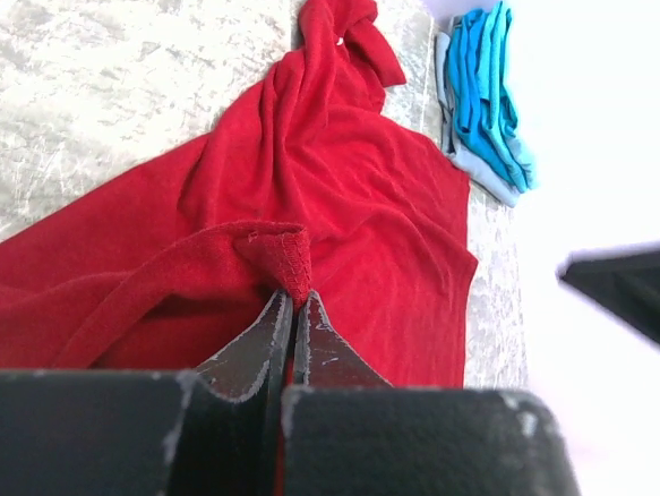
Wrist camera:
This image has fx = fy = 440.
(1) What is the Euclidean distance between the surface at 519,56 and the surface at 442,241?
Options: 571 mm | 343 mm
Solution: 343 mm
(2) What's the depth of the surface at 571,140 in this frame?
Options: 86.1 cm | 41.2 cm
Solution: 86.1 cm
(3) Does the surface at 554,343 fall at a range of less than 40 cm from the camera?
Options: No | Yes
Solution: No
